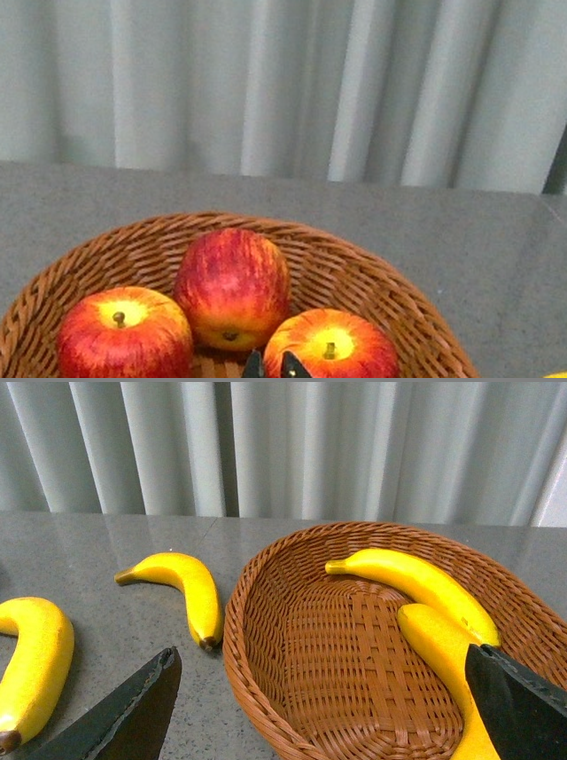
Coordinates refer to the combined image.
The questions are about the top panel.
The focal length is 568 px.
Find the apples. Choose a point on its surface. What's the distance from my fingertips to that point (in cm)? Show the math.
Where the fingertips would meet: pixel (259, 361), depth ≈ 10.2 cm
Apples: pixel (127, 353), depth ≈ 26.9 cm
Forward = object depth - fingertip depth = 26.9 - 10.2 = 16.7 cm
Right of the fingertips ≈ -4.8 cm
Down from the fingertips ≈ 3.1 cm
Straight-line distance = √(forward² + right² + down²) = √(16.7² + (-4.8)² + 3.1²) = 17.7 cm
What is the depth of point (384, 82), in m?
0.602
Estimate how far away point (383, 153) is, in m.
0.645
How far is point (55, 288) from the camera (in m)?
0.337
